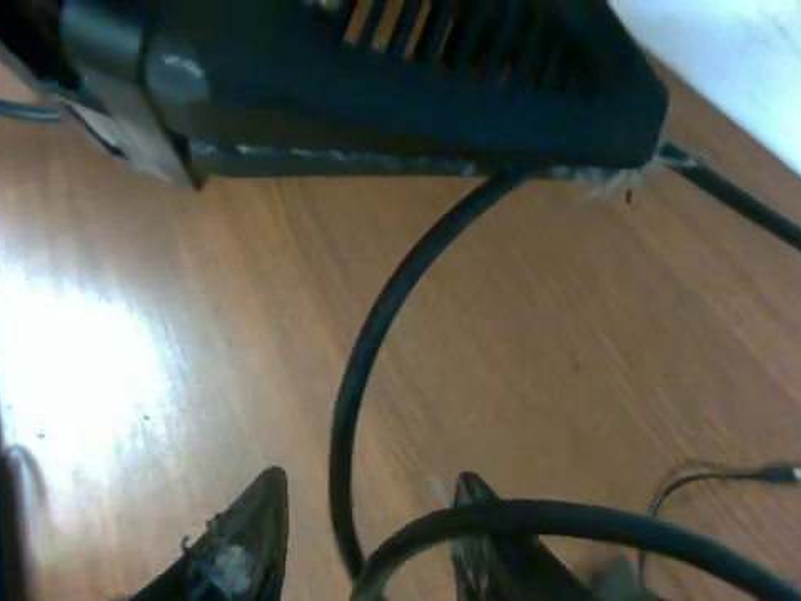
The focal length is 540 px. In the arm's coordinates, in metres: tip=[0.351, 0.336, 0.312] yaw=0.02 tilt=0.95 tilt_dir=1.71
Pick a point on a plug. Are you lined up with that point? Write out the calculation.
Plug: at (780, 476)
Where the gripper would land if lowered vertically: (447, 575)
Gap right in the image ≈ 0.229 m
Gap up in the image ≈ 0.060 m
Image right, in the arm's axes = (cos(yaw), sin(yaw)) = (cos(0.02), sin(0.02)) = (1.000, 0.020)
Image up, in the arm's axes = (-sin(yaw), cos(yaw)) = (-0.020, 1.000)
Move = gap right × image right + gap up × image up = 0.229 × (1.000, 0.020) + 0.060 × (-0.020, 1.000) = (0.228, 0.065) m
Goal = tip + move = (0.351, 0.336) + (0.228, 0.065) = (0.579, 0.401) m
Distance to move = √(0.228² + 0.065²) = 0.237 m
Lined up (within 0.02 m)? 0.237 ≥ 0.02, so no
